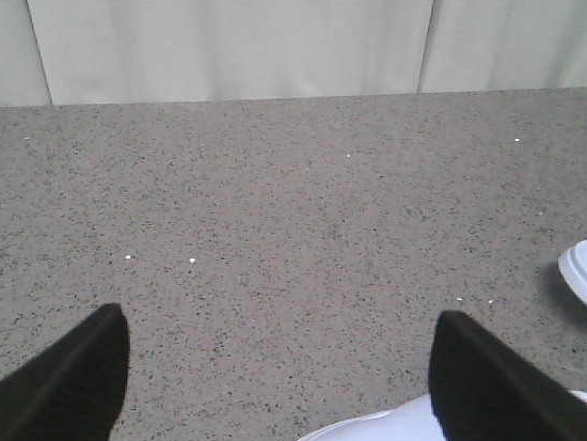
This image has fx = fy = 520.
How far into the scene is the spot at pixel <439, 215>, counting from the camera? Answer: 0.501 m
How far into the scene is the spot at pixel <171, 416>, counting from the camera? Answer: 0.351 m
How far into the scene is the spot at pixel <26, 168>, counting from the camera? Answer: 0.517 m
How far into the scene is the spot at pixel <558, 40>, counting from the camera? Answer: 0.647 m
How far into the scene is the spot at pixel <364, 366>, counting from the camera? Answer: 0.384 m
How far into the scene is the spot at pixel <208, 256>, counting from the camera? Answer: 0.449 m
